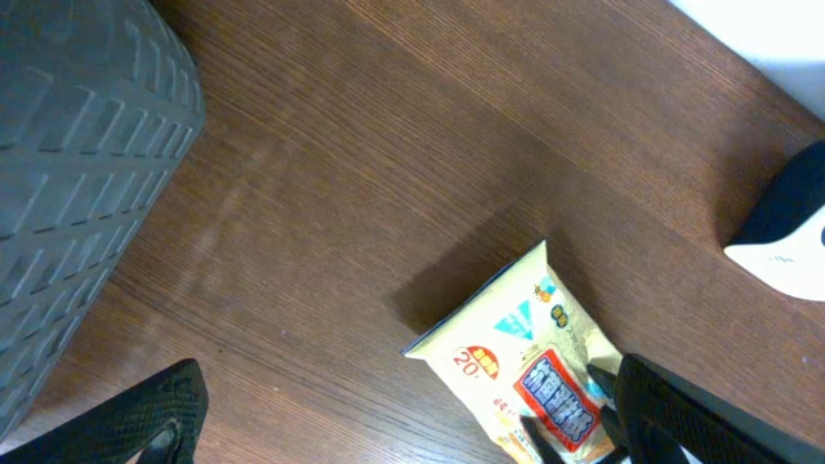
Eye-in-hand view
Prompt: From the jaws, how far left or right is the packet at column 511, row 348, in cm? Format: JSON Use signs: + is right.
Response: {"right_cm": 7.5}

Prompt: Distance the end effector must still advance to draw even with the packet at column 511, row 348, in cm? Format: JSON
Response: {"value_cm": 17.9}

